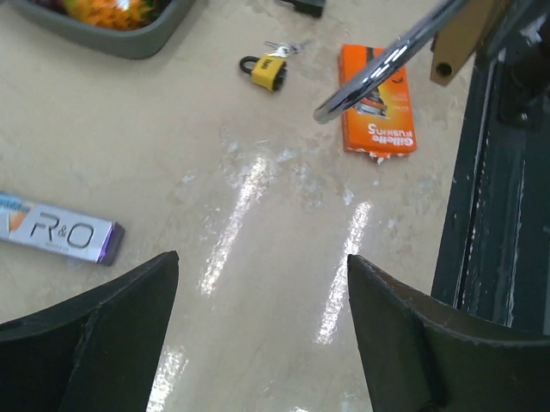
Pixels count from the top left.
**Question:** Find the true width of the padlock near 266,70. Answer in cm. Format: JSON
**Answer:** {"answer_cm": 4.6}

**Question:** So how long's the padlock near 266,70 (cm)? Format: JSON
**Answer:** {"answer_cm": 6.7}

**Question:** I'd like the distance from the camera to the orange box near 376,126. Answer in cm. Format: JSON
**Answer:** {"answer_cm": 47.1}

